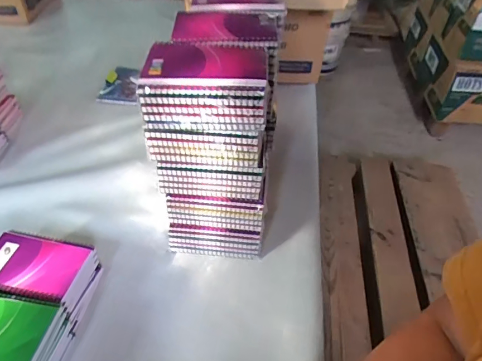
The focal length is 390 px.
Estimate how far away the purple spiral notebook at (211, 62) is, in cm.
42.8
